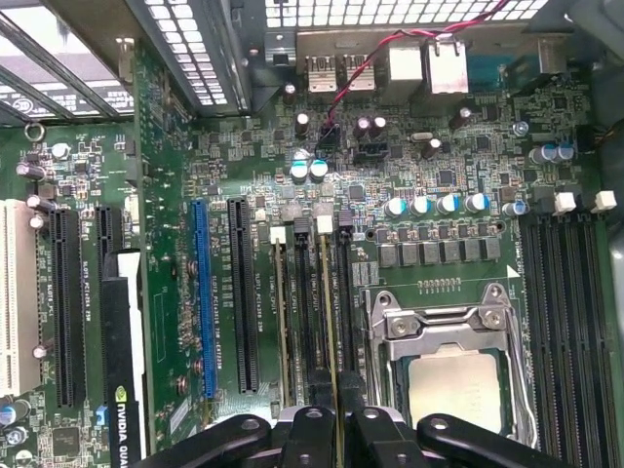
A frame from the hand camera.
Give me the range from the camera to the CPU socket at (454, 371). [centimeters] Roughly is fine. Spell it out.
Eighteen centimetres.
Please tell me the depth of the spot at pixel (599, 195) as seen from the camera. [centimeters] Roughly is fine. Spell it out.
Eighteen centimetres.
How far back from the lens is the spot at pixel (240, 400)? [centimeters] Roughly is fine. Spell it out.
Eighteen centimetres.
